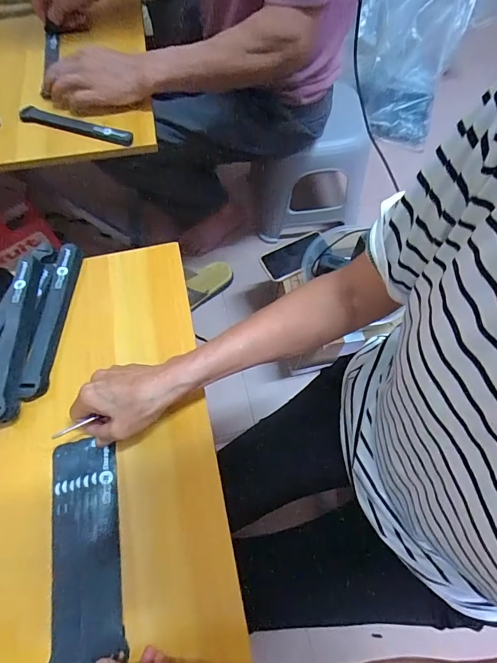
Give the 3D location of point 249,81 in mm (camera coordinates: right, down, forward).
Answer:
(1, -405, 600)

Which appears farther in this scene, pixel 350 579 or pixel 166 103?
pixel 166 103

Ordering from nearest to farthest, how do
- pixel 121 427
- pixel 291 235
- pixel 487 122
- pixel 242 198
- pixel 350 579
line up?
pixel 487 122 → pixel 121 427 → pixel 350 579 → pixel 242 198 → pixel 291 235

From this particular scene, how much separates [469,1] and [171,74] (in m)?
1.245

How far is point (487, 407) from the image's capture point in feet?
0.722

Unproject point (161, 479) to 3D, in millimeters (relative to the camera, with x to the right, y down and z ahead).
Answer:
(-95, 161, 402)

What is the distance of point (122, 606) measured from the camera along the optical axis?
1.120 feet

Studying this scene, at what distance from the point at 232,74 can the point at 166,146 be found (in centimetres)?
24.7

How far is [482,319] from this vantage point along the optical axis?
0.218m

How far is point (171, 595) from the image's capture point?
0.357 meters

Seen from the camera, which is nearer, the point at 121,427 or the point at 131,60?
the point at 121,427

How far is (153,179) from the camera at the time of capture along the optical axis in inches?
34.37

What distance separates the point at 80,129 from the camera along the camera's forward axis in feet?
1.905

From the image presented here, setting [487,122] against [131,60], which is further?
[131,60]

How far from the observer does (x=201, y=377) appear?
0.347 meters

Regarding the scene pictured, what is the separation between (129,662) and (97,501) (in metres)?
0.135

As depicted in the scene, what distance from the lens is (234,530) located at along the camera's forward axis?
0.474 meters

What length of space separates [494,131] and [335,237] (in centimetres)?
61.1

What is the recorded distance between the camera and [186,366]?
347mm

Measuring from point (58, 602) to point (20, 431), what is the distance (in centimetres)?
17.3

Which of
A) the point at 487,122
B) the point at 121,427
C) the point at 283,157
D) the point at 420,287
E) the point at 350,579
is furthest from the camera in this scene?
the point at 283,157

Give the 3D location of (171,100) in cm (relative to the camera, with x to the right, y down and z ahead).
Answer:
(-13.3, -39.8, 63.8)

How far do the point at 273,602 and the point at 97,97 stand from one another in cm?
75.2
